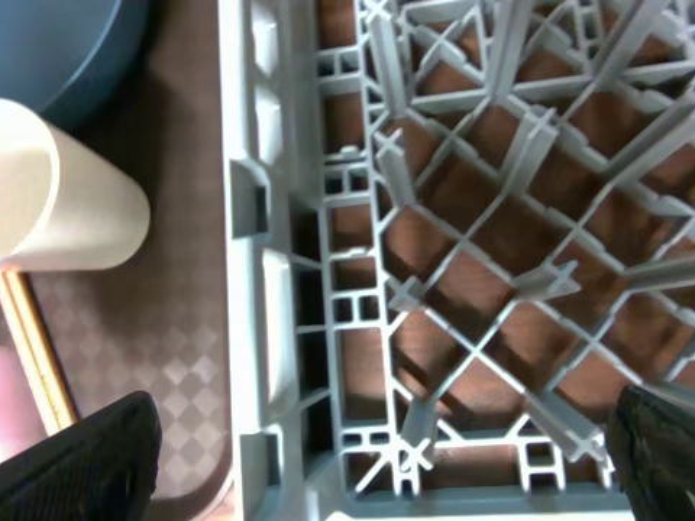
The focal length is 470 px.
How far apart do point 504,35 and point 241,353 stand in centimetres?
16.0

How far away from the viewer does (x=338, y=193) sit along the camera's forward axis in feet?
0.834

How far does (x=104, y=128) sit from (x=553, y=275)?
279 millimetres

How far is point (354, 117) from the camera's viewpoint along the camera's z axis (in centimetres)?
26.6

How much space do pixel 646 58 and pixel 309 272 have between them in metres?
0.209

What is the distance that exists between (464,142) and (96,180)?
0.180 m

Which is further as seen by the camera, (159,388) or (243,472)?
(159,388)

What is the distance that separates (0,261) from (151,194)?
3.94 inches

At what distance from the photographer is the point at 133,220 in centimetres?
26.8

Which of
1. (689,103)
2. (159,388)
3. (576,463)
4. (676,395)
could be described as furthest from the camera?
(159,388)

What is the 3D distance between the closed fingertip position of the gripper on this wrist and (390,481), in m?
0.157

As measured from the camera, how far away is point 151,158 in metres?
0.290

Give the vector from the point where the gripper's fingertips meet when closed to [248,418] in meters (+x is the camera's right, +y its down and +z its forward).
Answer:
(-0.038, 0.017, 0.061)

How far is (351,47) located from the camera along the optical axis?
0.893 ft

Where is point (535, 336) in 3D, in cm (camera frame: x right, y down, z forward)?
(9.6, 3.9, 23.6)

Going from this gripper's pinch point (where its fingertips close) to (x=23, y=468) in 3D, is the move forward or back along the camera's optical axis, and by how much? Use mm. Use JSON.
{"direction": "back", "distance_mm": 26}

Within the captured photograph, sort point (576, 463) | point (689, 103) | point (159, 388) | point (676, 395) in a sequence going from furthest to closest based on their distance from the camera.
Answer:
point (159, 388) > point (576, 463) > point (676, 395) > point (689, 103)

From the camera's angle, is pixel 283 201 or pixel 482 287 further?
pixel 482 287

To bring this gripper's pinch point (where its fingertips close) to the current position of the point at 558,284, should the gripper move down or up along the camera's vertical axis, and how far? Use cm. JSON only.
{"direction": "up", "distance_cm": 2.7}

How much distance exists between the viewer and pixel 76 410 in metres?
0.280

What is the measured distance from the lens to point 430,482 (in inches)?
9.28

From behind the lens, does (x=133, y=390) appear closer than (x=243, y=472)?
No

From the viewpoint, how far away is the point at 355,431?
231mm

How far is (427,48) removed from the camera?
0.253m

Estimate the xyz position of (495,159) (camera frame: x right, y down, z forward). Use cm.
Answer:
(8.0, -5.4, 24.8)

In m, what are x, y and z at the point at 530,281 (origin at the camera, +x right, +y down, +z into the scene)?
(0.074, 0.008, 0.186)

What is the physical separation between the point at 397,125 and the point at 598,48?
4.34 inches
